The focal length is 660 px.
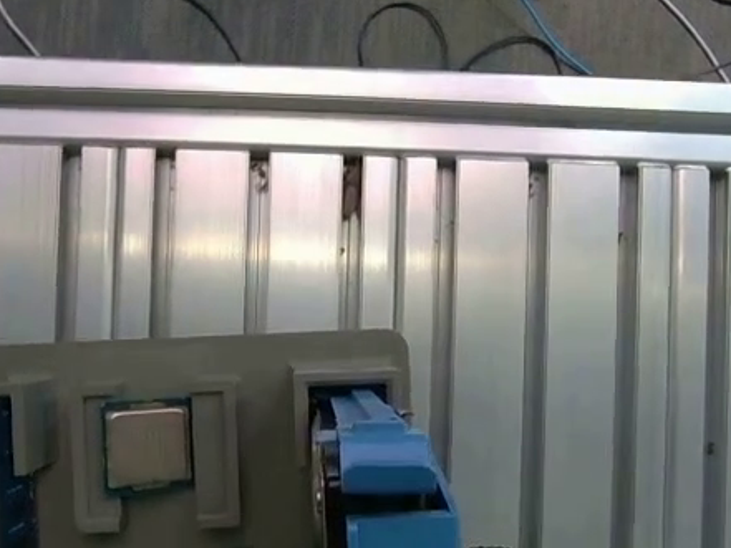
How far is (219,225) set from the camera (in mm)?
279

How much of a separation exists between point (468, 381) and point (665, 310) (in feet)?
0.30

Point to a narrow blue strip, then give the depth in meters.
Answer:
[4, 528], 0.228 meters

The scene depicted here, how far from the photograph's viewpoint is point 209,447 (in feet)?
0.83

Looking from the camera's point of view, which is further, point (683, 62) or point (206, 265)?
point (683, 62)

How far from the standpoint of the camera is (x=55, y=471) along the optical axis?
0.25 metres

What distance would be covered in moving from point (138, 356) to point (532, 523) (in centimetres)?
18.1

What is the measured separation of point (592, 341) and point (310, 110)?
0.518ft

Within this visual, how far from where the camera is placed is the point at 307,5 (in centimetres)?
116.6

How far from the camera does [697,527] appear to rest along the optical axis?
0.28 meters

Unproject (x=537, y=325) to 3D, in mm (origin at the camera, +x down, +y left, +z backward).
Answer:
(22, -74, -289)

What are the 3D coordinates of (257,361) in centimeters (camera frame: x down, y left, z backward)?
(3.6, 4.4, -26.4)

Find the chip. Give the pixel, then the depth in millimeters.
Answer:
[146, 446], 249 millimeters

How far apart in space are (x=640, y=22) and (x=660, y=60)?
7.6 cm

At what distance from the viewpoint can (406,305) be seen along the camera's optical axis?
0.926ft

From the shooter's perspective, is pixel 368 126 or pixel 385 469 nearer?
pixel 385 469

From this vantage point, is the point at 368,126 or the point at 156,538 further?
the point at 368,126

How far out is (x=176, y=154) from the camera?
28.0 centimetres

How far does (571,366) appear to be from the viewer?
0.941ft
